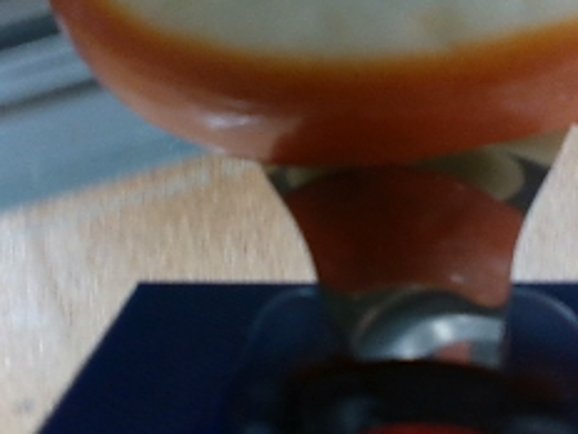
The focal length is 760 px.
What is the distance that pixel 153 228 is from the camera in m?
0.252

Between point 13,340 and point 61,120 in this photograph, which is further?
point 13,340

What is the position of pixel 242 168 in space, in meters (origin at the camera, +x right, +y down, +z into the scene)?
(-0.015, -0.016, 0.252)

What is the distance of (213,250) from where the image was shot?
25.4cm

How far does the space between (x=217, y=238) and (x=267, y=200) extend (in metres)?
0.021

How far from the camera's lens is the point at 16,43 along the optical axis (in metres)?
0.159

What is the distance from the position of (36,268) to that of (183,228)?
0.157 feet

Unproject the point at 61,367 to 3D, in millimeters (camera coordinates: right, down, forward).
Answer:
(-74, 49, 254)

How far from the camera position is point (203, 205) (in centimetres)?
25.2

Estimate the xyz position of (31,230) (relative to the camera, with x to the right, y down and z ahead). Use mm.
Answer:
(-82, 4, 249)

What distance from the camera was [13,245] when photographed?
25.0cm

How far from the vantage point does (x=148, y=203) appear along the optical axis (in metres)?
0.251

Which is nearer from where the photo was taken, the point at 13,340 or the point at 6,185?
the point at 6,185

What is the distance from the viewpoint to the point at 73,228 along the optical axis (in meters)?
0.250

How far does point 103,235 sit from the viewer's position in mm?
251

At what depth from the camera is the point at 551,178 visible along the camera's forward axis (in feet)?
0.844

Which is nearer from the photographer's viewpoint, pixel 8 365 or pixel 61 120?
pixel 61 120

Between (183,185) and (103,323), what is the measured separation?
0.052 meters

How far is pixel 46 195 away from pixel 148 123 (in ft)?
0.097

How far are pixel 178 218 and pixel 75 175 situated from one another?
71mm

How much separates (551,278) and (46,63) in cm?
18.0
